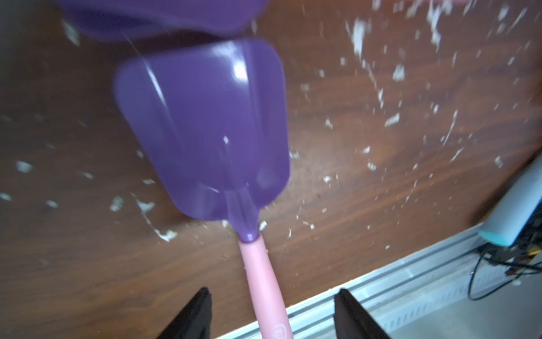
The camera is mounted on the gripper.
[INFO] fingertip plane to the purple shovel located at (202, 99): 4.5 centimetres
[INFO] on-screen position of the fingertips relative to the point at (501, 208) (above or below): below
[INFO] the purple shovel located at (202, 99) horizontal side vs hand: left
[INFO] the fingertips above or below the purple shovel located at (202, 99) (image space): below
